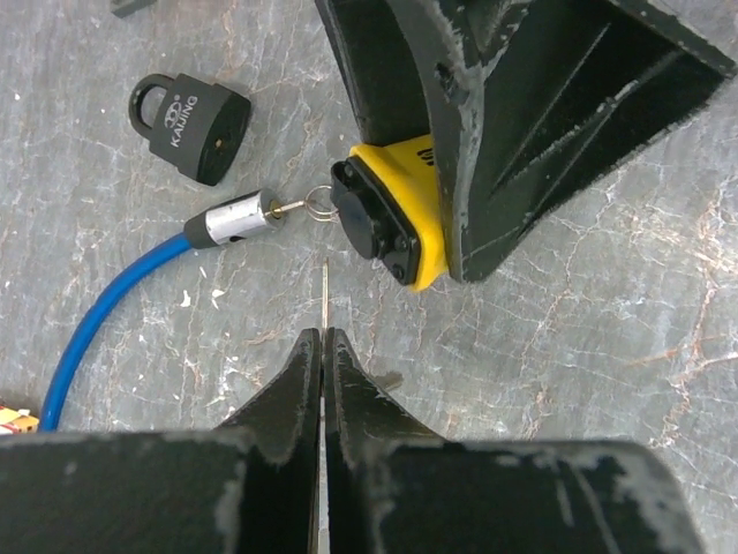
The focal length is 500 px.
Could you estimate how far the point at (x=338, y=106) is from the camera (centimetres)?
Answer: Roughly 28.4 centimetres.
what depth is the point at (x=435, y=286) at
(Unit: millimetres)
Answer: Roughly 264 millimetres.
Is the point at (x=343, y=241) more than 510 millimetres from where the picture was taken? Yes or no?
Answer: No.
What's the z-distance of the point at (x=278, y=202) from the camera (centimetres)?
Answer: Roughly 28.2 centimetres.
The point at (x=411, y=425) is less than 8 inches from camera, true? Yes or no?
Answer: Yes.
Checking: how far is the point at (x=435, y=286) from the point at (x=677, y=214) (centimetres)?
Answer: Roughly 11.2 centimetres.
